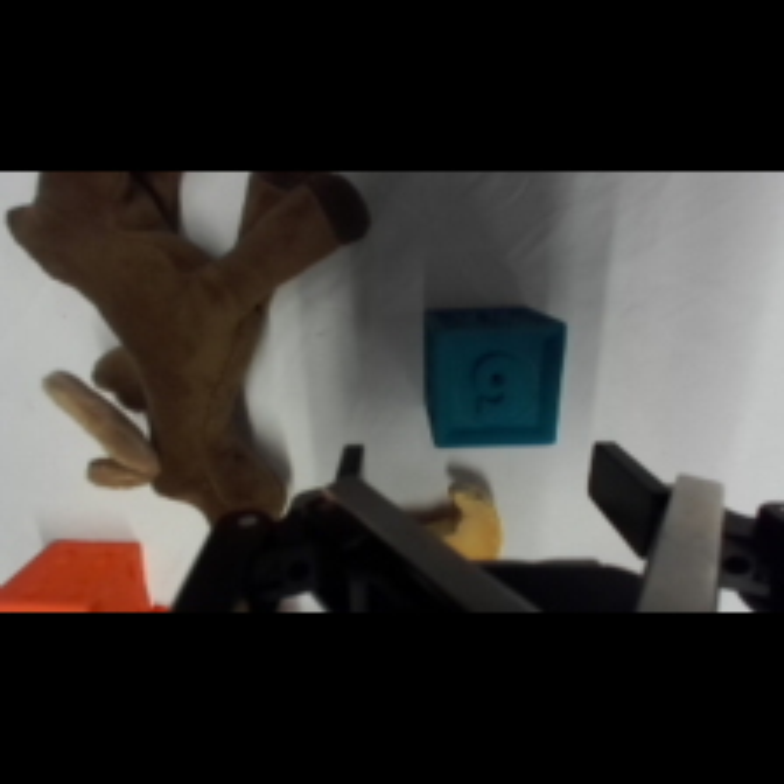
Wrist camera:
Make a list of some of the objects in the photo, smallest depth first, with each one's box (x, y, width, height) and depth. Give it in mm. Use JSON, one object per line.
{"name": "brown plush toy", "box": [7, 172, 364, 350], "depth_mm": 174}
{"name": "teal toy block", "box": [427, 308, 140, 140], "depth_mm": 186}
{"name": "orange plastic object", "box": [0, 542, 150, 70], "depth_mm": 242}

